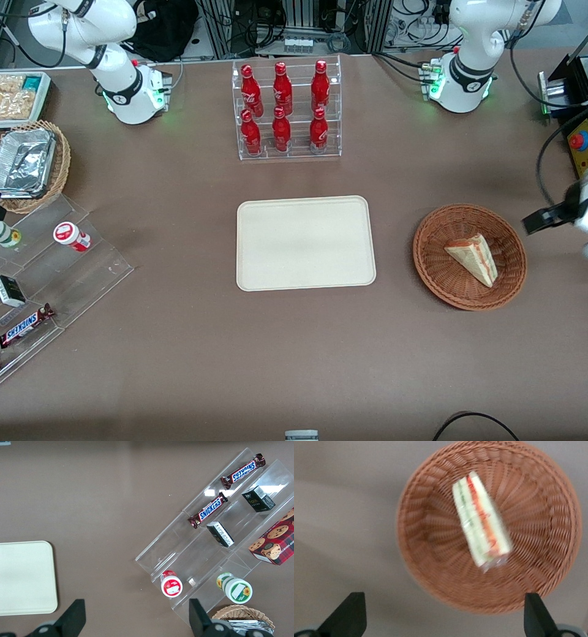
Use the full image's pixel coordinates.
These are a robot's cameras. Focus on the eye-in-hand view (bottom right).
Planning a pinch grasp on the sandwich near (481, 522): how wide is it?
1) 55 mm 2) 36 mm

1

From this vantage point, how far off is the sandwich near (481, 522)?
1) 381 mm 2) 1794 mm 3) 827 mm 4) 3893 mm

1

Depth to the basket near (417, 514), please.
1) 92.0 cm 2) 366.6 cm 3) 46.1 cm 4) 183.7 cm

3

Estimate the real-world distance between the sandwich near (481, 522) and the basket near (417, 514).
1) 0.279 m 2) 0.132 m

2

